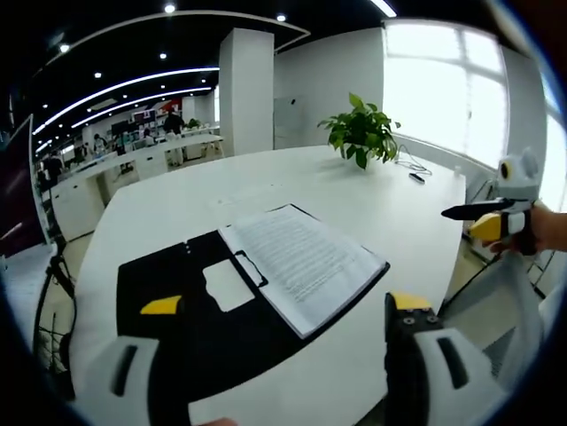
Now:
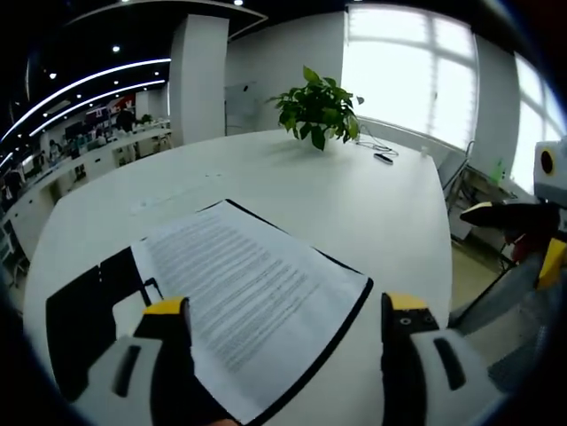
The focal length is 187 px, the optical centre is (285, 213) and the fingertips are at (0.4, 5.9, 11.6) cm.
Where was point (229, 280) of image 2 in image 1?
[299, 253]
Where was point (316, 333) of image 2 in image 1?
[352, 284]
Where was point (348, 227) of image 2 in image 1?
[379, 230]
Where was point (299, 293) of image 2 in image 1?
[343, 262]
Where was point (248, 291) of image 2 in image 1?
[312, 259]
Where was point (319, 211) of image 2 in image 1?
[359, 218]
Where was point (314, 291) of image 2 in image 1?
[352, 262]
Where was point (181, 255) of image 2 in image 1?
[264, 236]
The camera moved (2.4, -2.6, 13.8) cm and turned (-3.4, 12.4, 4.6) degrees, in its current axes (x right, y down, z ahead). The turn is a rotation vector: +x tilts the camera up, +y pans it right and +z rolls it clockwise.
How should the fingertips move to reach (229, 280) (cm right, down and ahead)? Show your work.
Match in image 1: (299, 253)
Lens distortion: too large to triangulate
Estimated depth ≈ 20.5 cm
Right of the camera ≈ -6.6 cm
Down from the camera ≈ 8.1 cm
Offset = (right, down, depth) - fingertips = (-6.6, 8.1, 20.5) - (0.4, 5.9, 11.6) = (-7.0, 2.2, 8.9) cm
If I closed now, would that point be between the fingertips? no
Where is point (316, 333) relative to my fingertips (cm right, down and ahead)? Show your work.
Match in image 1: (352, 284)
Lens distortion: too large to triangulate
Estimated depth ≈ 15.3 cm
Right of the camera ≈ 3.0 cm
Down from the camera ≈ 11.7 cm
Offset = (right, down, depth) - fingertips = (3.0, 11.7, 15.3) - (0.4, 5.9, 11.6) = (2.6, 5.8, 3.7) cm
If I closed now, would that point be between the fingertips? no
